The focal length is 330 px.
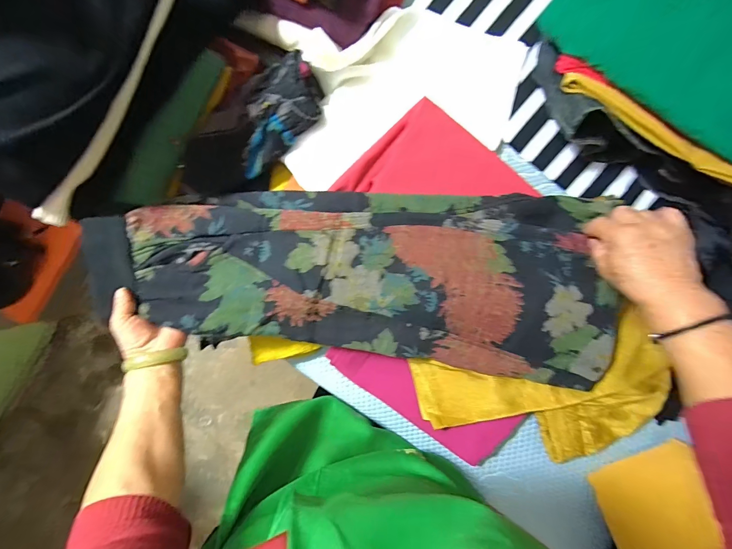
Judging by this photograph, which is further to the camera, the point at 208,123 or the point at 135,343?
the point at 208,123

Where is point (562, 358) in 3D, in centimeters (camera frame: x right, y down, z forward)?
(28.1, 12.0, 46.9)

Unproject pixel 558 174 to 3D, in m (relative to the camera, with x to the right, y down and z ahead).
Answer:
(0.297, -0.154, 0.505)

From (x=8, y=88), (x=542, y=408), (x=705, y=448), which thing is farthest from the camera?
(x=542, y=408)

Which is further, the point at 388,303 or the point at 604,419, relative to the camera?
the point at 604,419

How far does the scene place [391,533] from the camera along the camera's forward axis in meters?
0.20

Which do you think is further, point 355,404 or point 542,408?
point 355,404

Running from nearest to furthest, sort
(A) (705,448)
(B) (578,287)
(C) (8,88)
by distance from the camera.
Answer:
(A) (705,448), (C) (8,88), (B) (578,287)

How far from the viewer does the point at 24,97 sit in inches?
12.09

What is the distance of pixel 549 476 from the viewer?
22.63 inches

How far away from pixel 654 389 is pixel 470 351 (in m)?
0.29

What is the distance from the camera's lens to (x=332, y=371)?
1.911ft

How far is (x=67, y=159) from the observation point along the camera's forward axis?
0.36 m

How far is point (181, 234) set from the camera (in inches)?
17.17

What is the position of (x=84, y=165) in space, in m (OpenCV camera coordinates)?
(-0.326, -0.126, 0.379)

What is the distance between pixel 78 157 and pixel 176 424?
1.059 feet

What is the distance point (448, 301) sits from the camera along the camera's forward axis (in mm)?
451

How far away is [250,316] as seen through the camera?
0.46 meters

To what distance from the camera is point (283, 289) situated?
0.46m

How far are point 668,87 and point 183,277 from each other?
2.219 ft

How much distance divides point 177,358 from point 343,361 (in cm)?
24.5

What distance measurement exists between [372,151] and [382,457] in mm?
454

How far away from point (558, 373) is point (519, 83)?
17.21 inches
